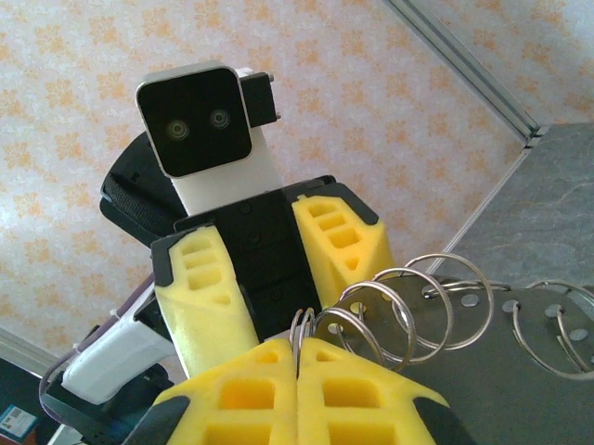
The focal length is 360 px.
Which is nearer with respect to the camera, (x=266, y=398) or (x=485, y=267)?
(x=266, y=398)

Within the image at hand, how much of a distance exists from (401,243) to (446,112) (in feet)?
0.982

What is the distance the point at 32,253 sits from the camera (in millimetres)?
717

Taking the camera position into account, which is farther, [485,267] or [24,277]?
[24,277]

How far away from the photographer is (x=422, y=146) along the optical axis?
2.560 feet

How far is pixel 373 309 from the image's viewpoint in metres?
0.111

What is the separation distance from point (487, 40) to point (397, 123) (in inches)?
8.45

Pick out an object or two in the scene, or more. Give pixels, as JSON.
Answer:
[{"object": "keyring", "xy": [390, 297]}]

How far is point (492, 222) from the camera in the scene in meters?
0.685

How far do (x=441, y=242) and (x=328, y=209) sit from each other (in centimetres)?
75.1

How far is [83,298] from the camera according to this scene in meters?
0.749

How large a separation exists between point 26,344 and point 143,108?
33.28 inches

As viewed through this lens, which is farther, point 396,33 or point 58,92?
point 396,33

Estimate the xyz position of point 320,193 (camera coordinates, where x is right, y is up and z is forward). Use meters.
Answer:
(0.009, 0.012, 0.165)

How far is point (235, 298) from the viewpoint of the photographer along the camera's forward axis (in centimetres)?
11.0

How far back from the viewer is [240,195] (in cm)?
17.5

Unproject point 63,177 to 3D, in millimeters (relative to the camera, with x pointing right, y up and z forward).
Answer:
(-459, 81, 695)

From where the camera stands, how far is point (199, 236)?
0.144m
